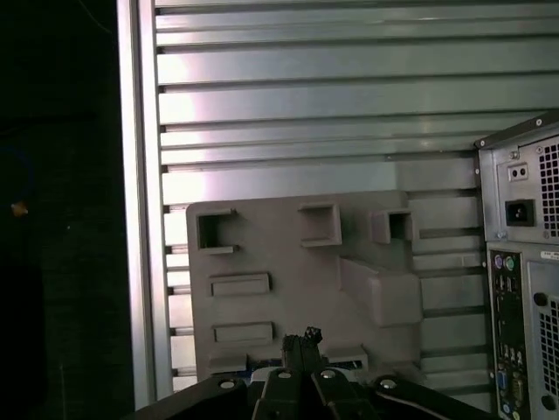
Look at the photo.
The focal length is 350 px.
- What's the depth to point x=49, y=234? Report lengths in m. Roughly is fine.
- Approx. 1.12 m.
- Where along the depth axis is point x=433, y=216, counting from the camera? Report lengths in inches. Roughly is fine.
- Approx. 14 in.
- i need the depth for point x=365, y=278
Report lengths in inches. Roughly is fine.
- Approx. 9 in.
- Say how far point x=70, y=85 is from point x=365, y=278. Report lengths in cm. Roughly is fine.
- Approx. 129 cm.
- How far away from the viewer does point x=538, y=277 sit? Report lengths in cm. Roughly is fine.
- Approx. 28 cm.
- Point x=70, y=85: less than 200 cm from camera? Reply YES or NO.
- YES.
